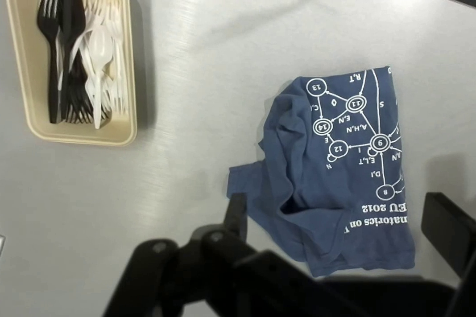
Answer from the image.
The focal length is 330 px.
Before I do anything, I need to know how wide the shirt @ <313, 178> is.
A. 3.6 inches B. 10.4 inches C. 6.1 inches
B. 10.4 inches
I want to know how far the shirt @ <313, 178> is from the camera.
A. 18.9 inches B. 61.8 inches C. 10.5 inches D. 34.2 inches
A. 18.9 inches
